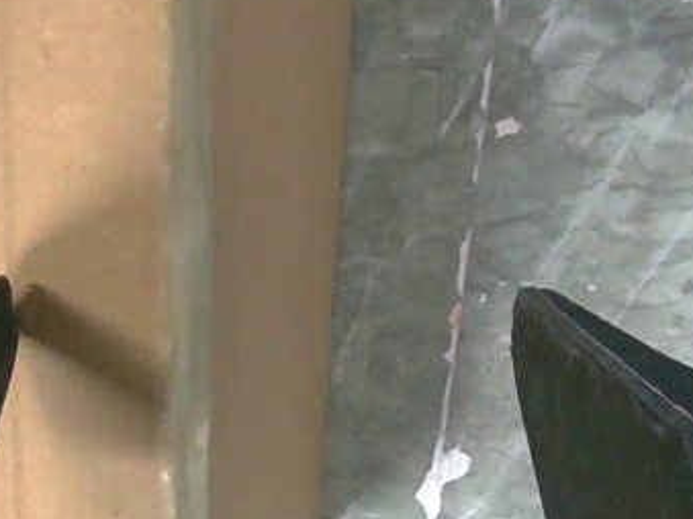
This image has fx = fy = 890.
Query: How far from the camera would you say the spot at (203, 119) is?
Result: Roughly 14.5 cm.
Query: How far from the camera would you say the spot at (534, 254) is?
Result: Roughly 30.8 cm.
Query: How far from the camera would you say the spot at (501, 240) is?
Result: Roughly 31.0 cm.
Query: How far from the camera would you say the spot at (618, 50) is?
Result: Roughly 28.4 cm.
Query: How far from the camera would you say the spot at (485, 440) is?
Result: Roughly 32.9 cm.
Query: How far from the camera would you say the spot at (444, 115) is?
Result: Roughly 30.6 cm.
